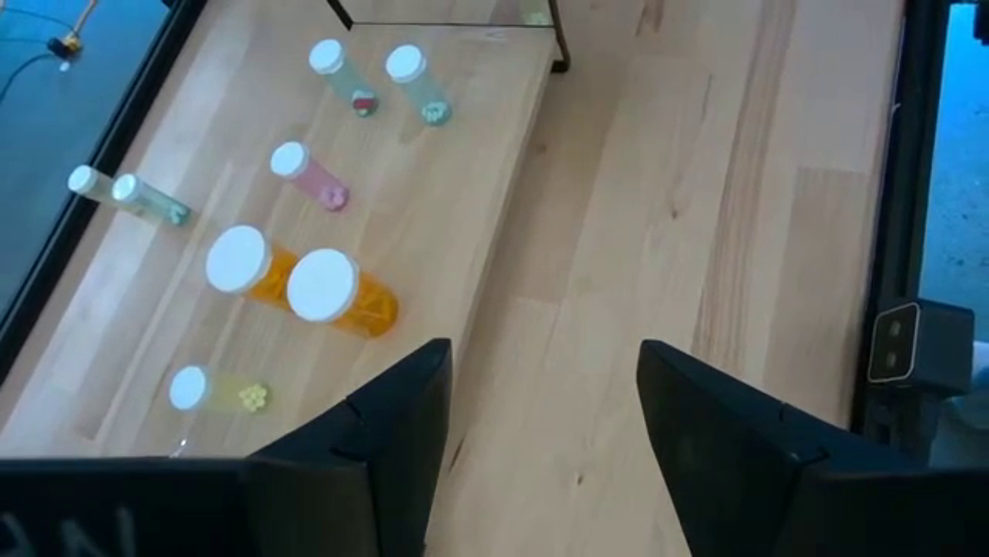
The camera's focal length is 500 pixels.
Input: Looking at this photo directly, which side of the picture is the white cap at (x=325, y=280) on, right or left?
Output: left
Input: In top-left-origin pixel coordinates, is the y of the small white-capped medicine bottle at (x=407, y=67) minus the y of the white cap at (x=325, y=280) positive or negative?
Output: negative
